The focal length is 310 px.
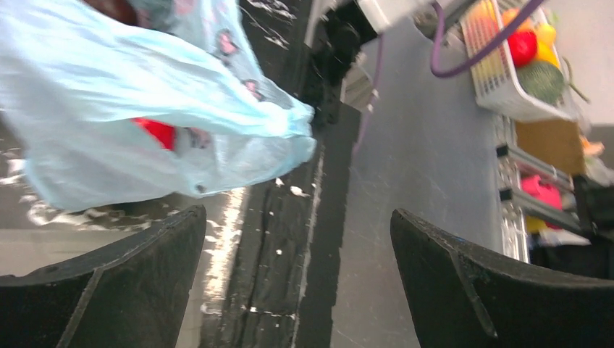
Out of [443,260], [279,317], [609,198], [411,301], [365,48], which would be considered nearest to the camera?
[443,260]

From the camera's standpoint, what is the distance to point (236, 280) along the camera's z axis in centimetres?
38.5

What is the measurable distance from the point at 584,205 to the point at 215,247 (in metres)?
0.88

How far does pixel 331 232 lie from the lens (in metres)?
0.46

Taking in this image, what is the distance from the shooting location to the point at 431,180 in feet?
1.94

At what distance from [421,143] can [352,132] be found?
0.16 m

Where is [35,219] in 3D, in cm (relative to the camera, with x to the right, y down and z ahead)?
(-26.7, 4.2, 31.0)

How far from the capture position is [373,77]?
0.59m

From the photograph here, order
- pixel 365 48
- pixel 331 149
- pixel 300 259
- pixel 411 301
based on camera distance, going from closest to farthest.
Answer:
pixel 411 301
pixel 300 259
pixel 331 149
pixel 365 48

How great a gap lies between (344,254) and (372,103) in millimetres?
282

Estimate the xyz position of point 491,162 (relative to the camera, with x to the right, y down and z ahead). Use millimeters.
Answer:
(429, -32, 699)

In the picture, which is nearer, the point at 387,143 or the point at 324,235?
the point at 324,235

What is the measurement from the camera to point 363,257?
47.3 centimetres

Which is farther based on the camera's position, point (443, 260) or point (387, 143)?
point (387, 143)

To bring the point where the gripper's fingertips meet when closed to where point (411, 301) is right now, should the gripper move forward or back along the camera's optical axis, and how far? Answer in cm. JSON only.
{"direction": "back", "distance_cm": 2.7}

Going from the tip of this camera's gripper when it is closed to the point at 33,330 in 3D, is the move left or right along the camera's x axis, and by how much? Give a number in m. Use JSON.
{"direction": "left", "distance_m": 0.047}

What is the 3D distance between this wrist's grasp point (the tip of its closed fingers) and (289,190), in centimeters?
30.2

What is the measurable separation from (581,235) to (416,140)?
0.54 m

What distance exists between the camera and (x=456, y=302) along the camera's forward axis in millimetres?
87

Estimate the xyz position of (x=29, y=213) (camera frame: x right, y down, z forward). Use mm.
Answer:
(-273, 37, 310)

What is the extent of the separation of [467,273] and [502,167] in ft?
2.48

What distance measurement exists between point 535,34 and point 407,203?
20.27 inches

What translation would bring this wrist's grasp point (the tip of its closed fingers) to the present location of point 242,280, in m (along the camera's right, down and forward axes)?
(-0.070, 0.111, 0.239)

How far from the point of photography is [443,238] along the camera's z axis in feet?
0.34

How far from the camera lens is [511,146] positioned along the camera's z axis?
70.5 cm

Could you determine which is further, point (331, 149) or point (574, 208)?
point (574, 208)

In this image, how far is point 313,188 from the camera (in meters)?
0.47
